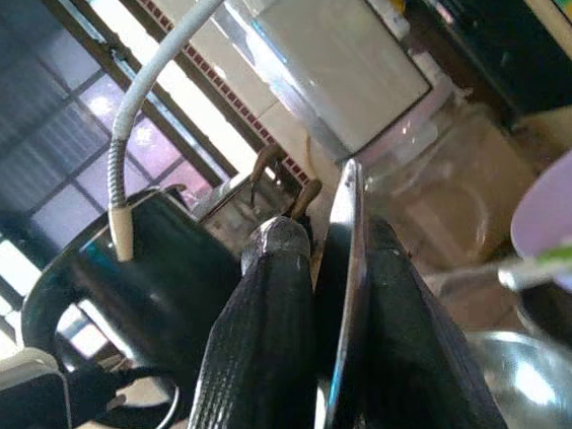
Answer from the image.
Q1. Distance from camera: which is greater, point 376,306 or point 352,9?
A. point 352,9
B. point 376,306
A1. A

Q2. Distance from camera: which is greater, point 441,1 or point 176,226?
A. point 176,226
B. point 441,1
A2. A

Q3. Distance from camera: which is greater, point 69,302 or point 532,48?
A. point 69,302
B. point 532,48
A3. A

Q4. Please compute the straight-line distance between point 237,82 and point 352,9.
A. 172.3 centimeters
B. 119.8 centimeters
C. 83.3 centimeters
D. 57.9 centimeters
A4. D

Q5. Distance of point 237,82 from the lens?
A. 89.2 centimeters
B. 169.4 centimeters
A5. A

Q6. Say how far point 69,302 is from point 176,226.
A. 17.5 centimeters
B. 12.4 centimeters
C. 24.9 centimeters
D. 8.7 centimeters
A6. B

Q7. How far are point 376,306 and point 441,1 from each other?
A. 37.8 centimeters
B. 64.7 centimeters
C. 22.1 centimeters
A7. A

